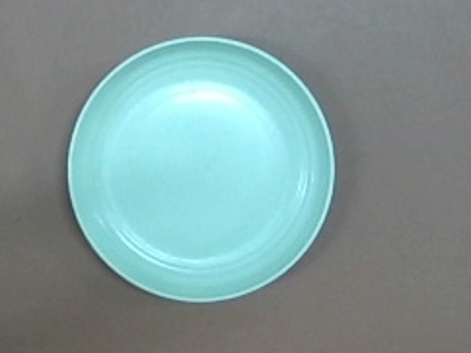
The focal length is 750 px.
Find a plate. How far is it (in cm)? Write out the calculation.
Pixel: (203, 153)
Edges: (69, 169), (333, 169)
Span in pixels = 333 − 69 = 264 px
Real span ≈ 19.8 cm
Depth = focal length × real span ÷ span in pixels = 750 × 19.8 ÷ 264 = 56.2 cm
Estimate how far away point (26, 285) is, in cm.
60.7
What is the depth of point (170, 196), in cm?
58.2
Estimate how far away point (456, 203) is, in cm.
58.5
